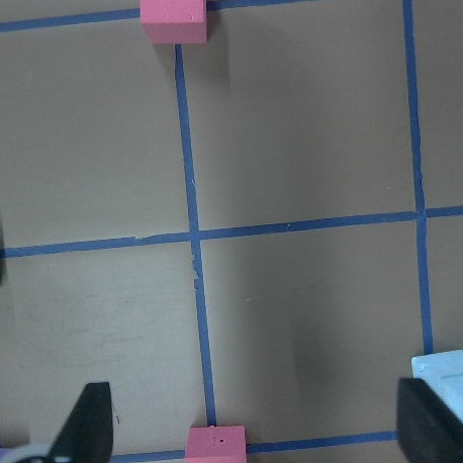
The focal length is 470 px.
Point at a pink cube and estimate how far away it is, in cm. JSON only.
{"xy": [173, 2], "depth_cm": 43.2}
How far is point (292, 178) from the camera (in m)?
0.495
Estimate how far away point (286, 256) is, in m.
0.500
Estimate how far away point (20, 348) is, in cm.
51.0
